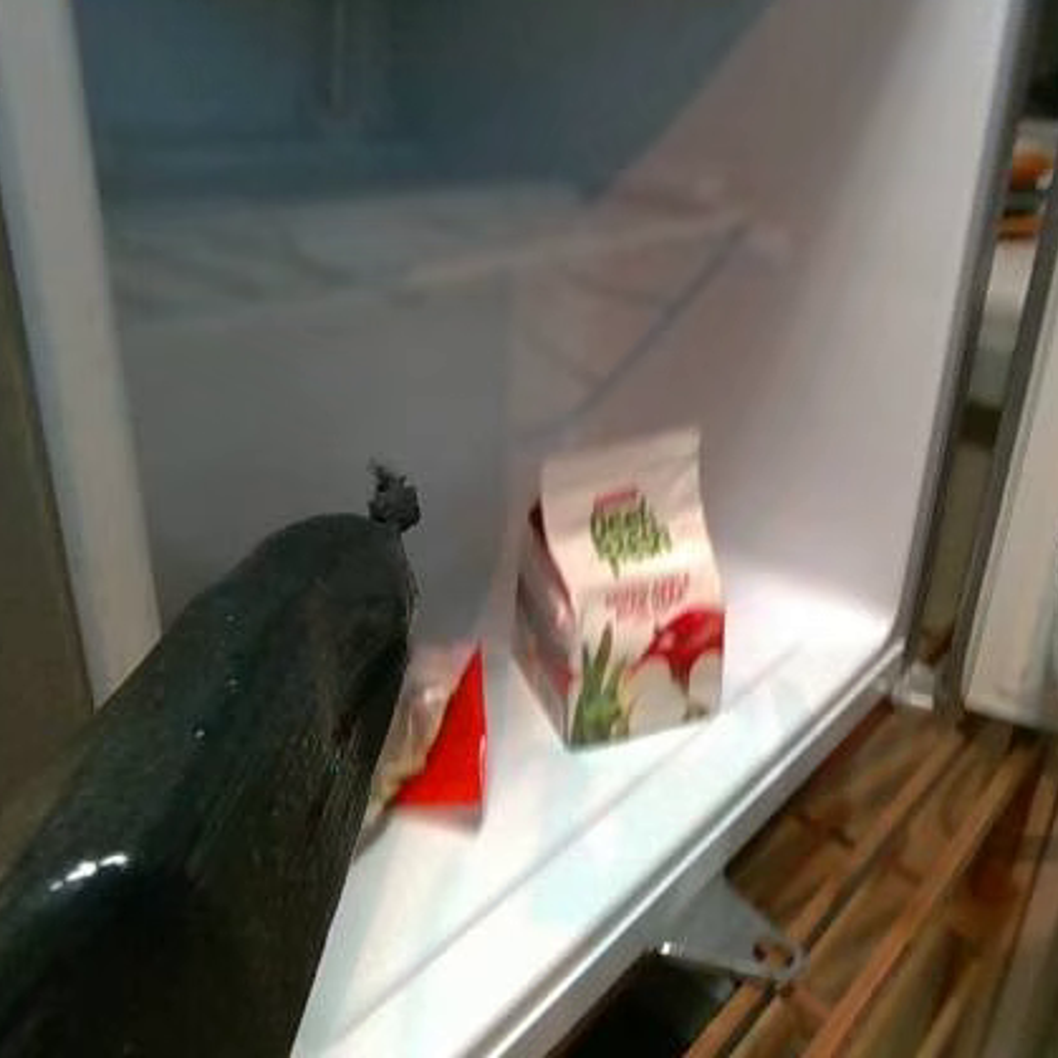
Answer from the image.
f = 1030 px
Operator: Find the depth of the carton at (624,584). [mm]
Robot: 386
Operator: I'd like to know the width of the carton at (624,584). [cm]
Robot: 8.4
